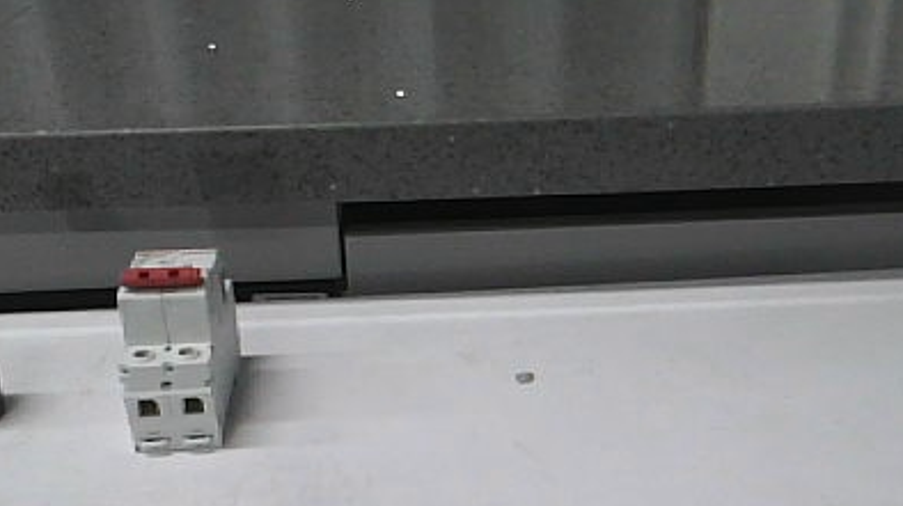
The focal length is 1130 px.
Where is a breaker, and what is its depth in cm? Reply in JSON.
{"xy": [175, 296], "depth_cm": 44.8}
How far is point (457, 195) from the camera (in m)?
0.547
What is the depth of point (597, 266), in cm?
58.8
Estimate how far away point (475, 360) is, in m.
0.528
